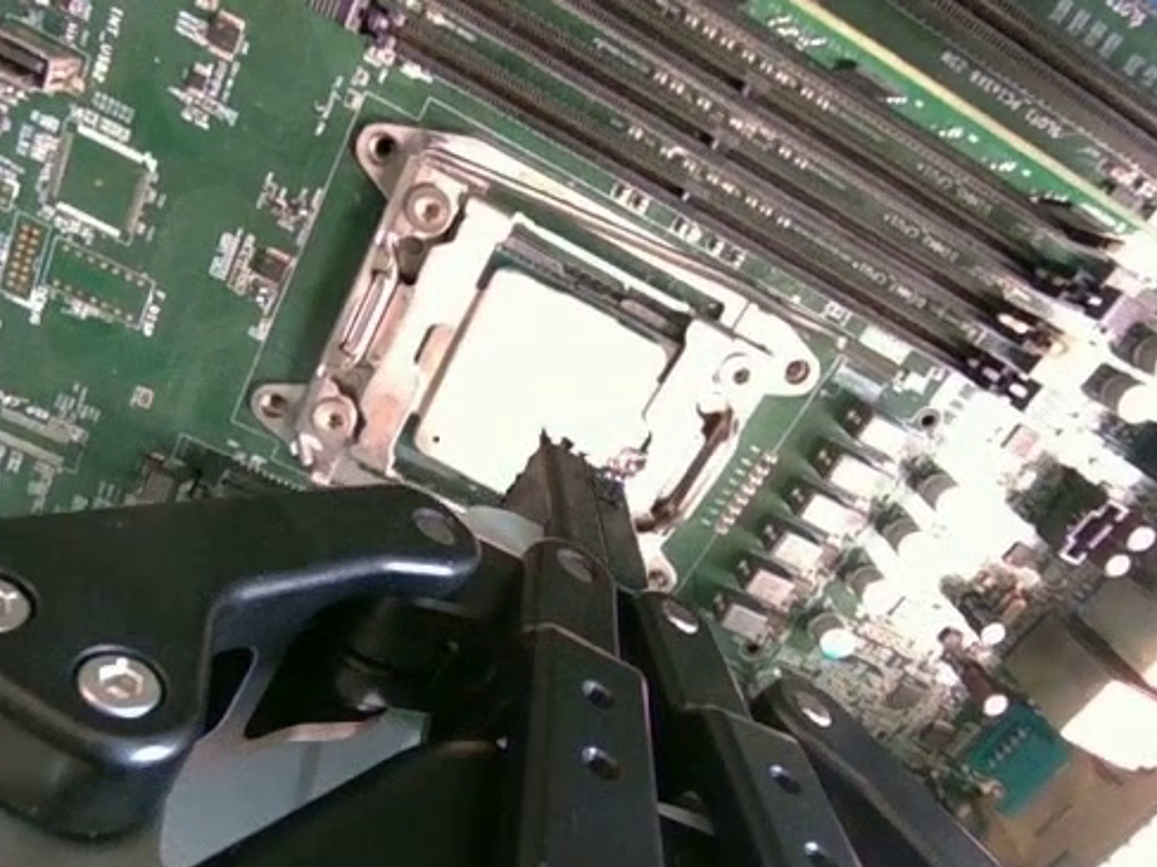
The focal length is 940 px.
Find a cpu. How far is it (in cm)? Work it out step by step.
Pixel: (535, 369)
Edges: (494, 488), (593, 307)
Apparent size = sqrt((593 - 494)^2 + (488 - 307)^2) = 206 px
Real size ≈ 4.2 cm
Distance = focal length * real size / apparent size = 940 * 4.2 / 206 = 19.2 cm
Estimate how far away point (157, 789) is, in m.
0.072
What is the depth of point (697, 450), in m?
0.199
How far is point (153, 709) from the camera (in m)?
0.072
